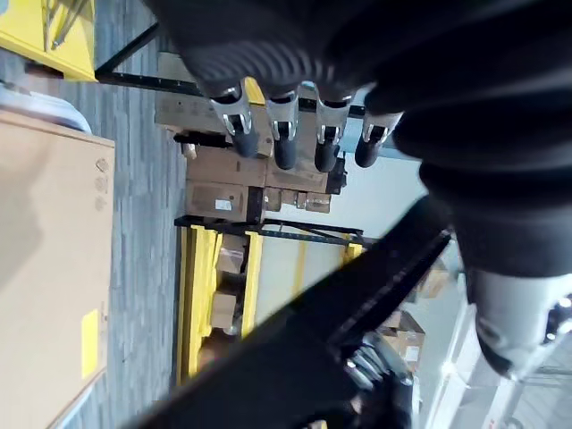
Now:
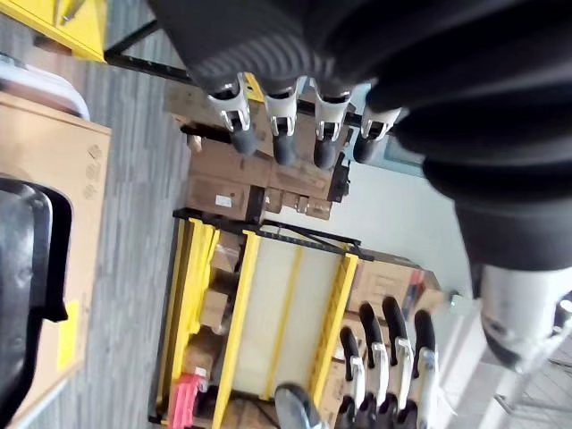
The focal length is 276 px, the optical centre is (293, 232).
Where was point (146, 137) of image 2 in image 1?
[141, 149]
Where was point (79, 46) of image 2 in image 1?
[71, 68]
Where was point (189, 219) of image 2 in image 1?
[192, 226]
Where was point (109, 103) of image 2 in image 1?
[103, 119]
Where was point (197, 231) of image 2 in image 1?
[200, 237]
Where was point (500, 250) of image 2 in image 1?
on the gripper
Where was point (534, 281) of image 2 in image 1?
on the gripper
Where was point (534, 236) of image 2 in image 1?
on the gripper
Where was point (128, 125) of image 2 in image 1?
[123, 139]
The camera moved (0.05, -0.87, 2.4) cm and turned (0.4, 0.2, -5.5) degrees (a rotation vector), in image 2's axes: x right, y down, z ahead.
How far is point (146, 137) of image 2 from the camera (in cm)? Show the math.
In image 1: (141, 149)
Lens distortion: small
With the camera's turn undone = (141, 149) rotated by (-0.4, -0.2, 5.5) degrees = (149, 137)
Parallax in x = 149 - 146 = 3 px, too small to triangulate
Depth ≈ 122.2 cm
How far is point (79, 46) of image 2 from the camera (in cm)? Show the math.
In image 1: (71, 68)
Lens distortion: small
With the camera's turn undone = (71, 68) rotated by (-0.4, -0.2, 5.5) degrees = (87, 50)
Parallax in x = 87 - 79 = 8 px, too small to triangulate
Depth ≈ 62.9 cm
